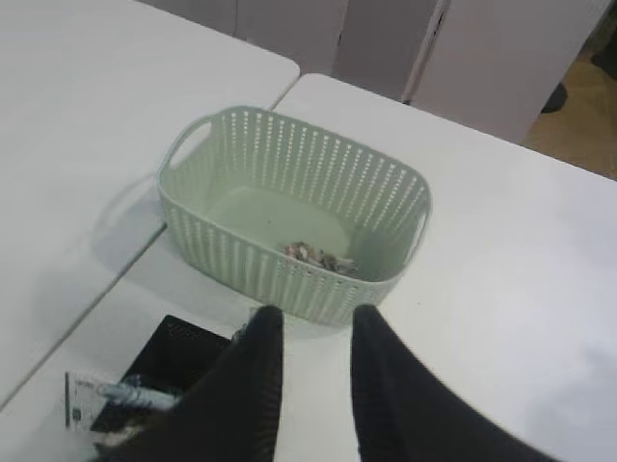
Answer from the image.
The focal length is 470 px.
sensor-to-surface at <126, 424> distance: 231 millimeters
sensor-to-basket at pixel <290, 217> distance: 485 millimeters
sensor-to-surface at <444, 338> distance: 423 millimeters
sensor-to-surface at <607, 270> distance: 516 millimeters
